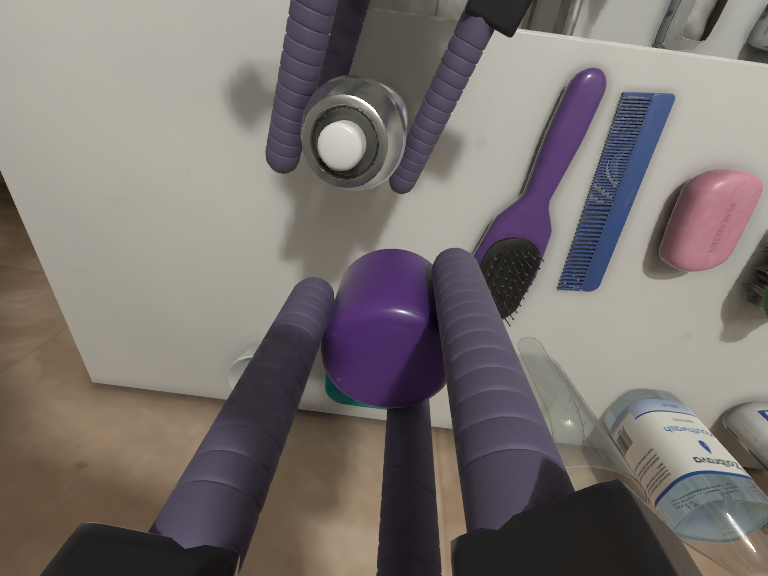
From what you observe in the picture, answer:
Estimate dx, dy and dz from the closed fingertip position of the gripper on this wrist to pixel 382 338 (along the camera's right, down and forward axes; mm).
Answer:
(-4, 7, -36)

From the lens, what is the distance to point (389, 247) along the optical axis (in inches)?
13.17

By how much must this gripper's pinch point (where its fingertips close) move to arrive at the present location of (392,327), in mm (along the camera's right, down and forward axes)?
(-1, 4, -38)

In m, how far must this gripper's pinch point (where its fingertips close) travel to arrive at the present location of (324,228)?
0.21

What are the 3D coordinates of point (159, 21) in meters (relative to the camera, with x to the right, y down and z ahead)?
(-0.170, -0.201, 0.254)

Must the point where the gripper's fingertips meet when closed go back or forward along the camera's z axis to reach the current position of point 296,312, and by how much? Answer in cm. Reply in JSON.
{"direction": "back", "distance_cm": 3.3}

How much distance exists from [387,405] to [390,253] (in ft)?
0.19

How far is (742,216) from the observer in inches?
10.75

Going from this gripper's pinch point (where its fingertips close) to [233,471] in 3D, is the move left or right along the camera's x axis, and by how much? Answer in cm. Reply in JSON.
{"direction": "left", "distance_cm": 3.1}

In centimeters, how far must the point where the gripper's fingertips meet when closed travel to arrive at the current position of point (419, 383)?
3.7

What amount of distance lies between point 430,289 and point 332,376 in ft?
0.15

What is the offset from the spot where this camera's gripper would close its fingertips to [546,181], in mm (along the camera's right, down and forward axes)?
(131, -96, 137)

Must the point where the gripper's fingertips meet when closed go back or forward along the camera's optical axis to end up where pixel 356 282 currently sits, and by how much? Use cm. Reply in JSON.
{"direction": "back", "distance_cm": 2.2}

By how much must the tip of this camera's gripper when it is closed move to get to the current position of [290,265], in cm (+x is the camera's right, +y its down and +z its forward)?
(-10.1, -3.2, 21.0)

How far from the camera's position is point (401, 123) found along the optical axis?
139mm

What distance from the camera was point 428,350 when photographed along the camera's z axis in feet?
0.35

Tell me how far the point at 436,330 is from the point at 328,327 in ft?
0.11

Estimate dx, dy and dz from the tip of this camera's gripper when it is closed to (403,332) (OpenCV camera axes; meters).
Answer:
(0.003, 0.005, -0.037)

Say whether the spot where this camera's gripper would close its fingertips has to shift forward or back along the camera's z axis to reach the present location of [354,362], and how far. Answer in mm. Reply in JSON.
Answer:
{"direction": "back", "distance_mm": 30}

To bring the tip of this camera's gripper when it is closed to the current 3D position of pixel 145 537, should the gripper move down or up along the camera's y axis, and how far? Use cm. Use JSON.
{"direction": "down", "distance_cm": 3.0}
